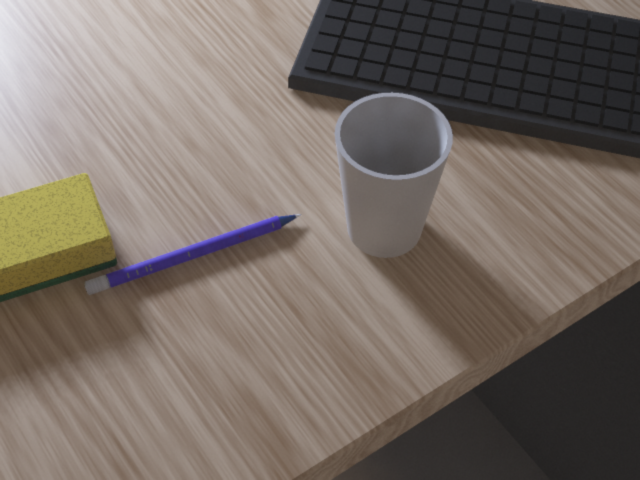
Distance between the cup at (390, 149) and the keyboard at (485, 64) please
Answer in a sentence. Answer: It's about 5.3 inches.
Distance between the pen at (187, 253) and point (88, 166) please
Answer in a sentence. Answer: It's about 4.2 inches.
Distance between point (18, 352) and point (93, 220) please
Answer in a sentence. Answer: It's about 3.5 inches.
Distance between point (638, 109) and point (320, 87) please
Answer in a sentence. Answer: It's about 8.6 inches.
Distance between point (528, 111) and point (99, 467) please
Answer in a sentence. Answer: It's about 14.4 inches.
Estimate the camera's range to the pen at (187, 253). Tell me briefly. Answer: 25.0 inches, roughly.
